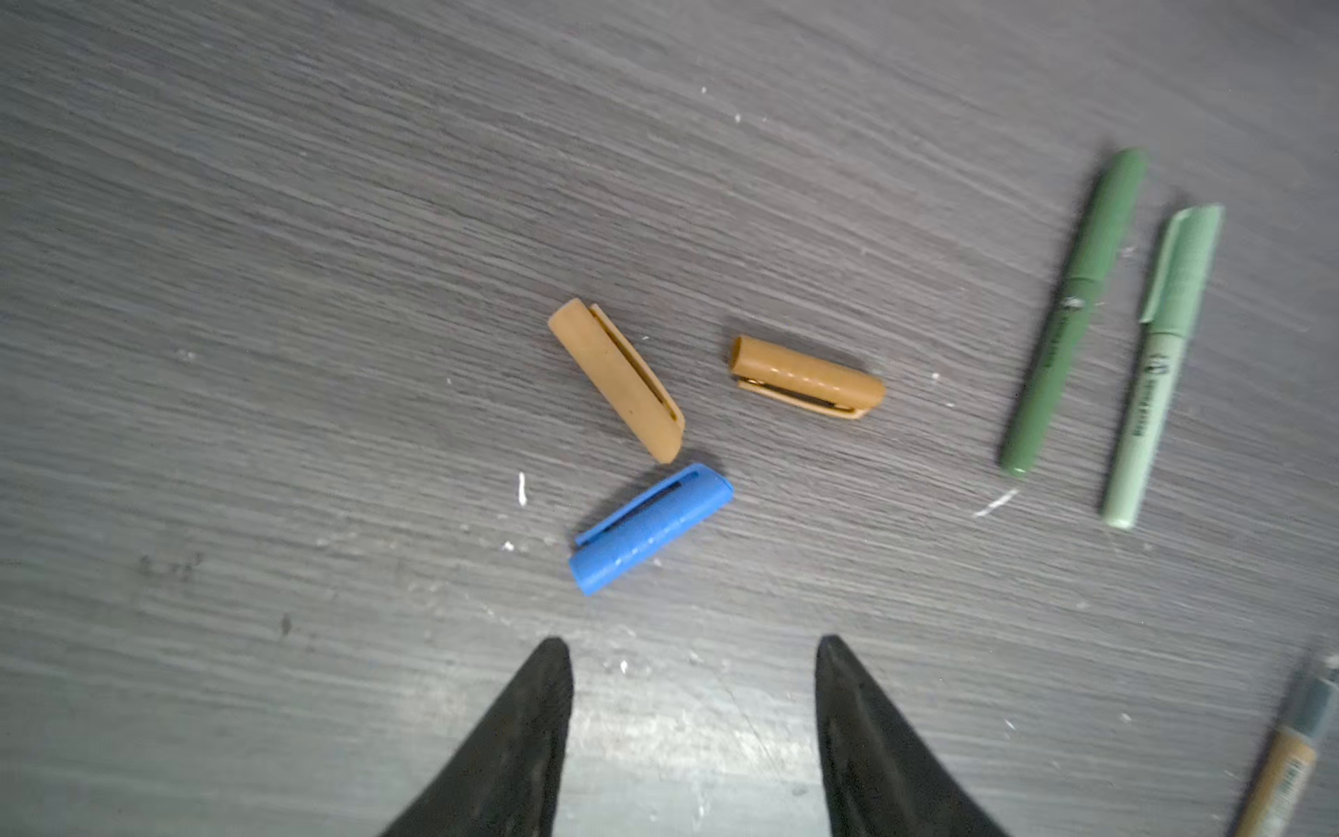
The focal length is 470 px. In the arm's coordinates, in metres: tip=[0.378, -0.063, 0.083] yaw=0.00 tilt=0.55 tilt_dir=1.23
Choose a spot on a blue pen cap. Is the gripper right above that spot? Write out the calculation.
Blue pen cap: pixel (685, 498)
Spot straight below the gripper: (639, 566)
Error right in the image ≈ 0.015 m
Error up in the image ≈ 0.023 m
Image right, in the arm's axes = (cos(yaw), sin(yaw)) = (cos(0.00), sin(0.00)) = (1.000, 0.000)
Image up, in the arm's axes = (-sin(yaw), cos(yaw)) = (0.000, 1.000)
Move = error right × image right + error up × image up = 0.015 × (1.000, 0.000) + 0.023 × (0.000, 1.000) = (0.015, 0.023) m
New position = tip + move = (0.378, -0.063) + (0.015, 0.023) = (0.393, -0.040) m
Distance to move = √(0.015² + 0.023²) = 0.027 m
Lined up (within 0.02 m)? 0.027 ≥ 0.02, so no
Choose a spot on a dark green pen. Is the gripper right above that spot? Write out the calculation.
Dark green pen: pixel (1118, 190)
Spot straight below the gripper: (639, 566)
Error right in the image ≈ 0.199 m
Error up in the image ≈ 0.138 m
Image right, in the arm's axes = (cos(yaw), sin(yaw)) = (cos(0.00), sin(0.00)) = (1.000, 0.000)
Image up, in the arm's axes = (-sin(yaw), cos(yaw)) = (0.000, 1.000)
Move = error right × image right + error up × image up = 0.199 × (1.000, 0.000) + 0.138 × (0.000, 1.000) = (0.199, 0.138) m
New position = tip + move = (0.378, -0.063) + (0.199, 0.138) = (0.577, 0.075) m
Distance to move = √(0.199² + 0.138²) = 0.242 m
Lined up (within 0.02 m)? 0.242 ≥ 0.02, so no
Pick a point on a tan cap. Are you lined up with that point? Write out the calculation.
Tan cap: pixel (797, 379)
Spot straight below the gripper: (639, 566)
Error right in the image ≈ 0.054 m
Error up in the image ≈ 0.061 m
Image right, in the arm's axes = (cos(yaw), sin(yaw)) = (cos(0.00), sin(0.00)) = (1.000, 0.000)
Image up, in the arm's axes = (-sin(yaw), cos(yaw)) = (0.000, 1.000)
Move = error right × image right + error up × image up = 0.054 × (1.000, 0.000) + 0.061 × (0.000, 1.000) = (0.054, 0.061) m
New position = tip + move = (0.378, -0.063) + (0.054, 0.061) = (0.432, -0.002) m
Distance to move = √(0.054² + 0.061²) = 0.081 m
Lined up (within 0.02 m)? 0.081 ≥ 0.02, so no
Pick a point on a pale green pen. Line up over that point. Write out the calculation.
Pale green pen: pixel (1178, 286)
Spot straight below the gripper: (639, 566)
Error right in the image ≈ 0.234 m
Error up in the image ≈ 0.103 m
Image right, in the arm's axes = (cos(yaw), sin(yaw)) = (cos(0.00), sin(0.00)) = (1.000, 0.000)
Image up, in the arm's axes = (-sin(yaw), cos(yaw)) = (0.000, 1.000)
Move = error right × image right + error up × image up = 0.234 × (1.000, 0.000) + 0.103 × (0.000, 1.000) = (0.234, 0.103) m
New position = tip + move = (0.378, -0.063) + (0.234, 0.103) = (0.612, 0.040) m
Distance to move = √(0.234² + 0.103²) = 0.256 m
Already lined up (within 0.02 m)? 0.256 ≥ 0.02, so no
